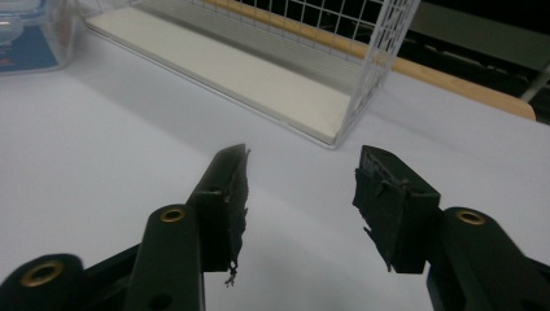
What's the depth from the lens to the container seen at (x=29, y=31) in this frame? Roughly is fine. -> Around 30 cm.
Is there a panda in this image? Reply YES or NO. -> NO.
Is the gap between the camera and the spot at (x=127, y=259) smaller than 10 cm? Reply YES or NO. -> YES.
